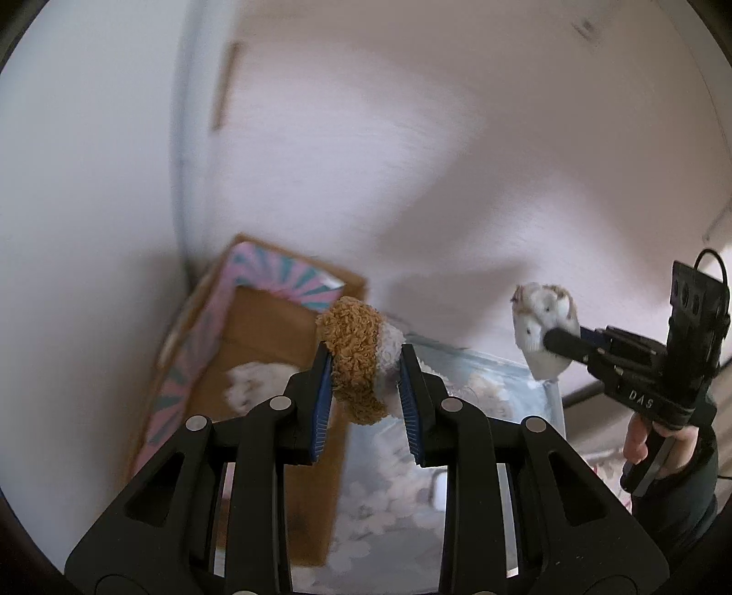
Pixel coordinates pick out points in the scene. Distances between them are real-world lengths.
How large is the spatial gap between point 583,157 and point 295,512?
1.584ft

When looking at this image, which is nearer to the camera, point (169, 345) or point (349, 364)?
point (349, 364)

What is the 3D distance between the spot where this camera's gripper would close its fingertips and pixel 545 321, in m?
0.178

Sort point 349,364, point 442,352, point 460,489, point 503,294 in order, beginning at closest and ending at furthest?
point 460,489 < point 349,364 < point 503,294 < point 442,352

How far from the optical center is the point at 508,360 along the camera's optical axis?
0.470m

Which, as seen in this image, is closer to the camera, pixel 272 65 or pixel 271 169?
pixel 272 65

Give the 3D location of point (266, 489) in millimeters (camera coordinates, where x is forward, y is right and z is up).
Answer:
(44, -20, -42)

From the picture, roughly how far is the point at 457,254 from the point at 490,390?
0.300 metres

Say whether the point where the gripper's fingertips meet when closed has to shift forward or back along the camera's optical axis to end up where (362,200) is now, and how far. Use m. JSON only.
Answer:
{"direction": "forward", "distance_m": 0.150}

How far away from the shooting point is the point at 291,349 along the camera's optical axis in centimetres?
36.7

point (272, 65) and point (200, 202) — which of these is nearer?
point (272, 65)

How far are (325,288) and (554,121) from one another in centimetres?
33.0

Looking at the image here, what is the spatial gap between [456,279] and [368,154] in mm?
187

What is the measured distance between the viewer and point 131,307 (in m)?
0.186

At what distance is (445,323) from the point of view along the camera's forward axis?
1.334 feet

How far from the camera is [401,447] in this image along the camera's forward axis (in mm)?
351

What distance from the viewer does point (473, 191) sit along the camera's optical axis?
0.822ft

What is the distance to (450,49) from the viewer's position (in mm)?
153

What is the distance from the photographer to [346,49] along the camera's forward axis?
16.5cm

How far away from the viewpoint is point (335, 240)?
0.326 metres

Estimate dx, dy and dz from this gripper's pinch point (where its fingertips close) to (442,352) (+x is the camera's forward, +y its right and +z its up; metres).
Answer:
(0.325, 0.132, -0.081)

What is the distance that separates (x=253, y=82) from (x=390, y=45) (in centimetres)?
12.4

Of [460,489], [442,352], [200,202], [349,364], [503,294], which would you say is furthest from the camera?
[442,352]

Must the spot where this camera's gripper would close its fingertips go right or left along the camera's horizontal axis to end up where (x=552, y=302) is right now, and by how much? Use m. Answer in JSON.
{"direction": "right", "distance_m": 0.164}

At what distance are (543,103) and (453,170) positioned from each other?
0.369 ft

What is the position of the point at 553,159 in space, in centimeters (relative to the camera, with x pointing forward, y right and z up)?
(20.3, 17.8, 11.8)

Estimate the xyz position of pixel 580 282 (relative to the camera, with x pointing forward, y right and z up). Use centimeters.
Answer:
(30.7, 29.8, 0.2)
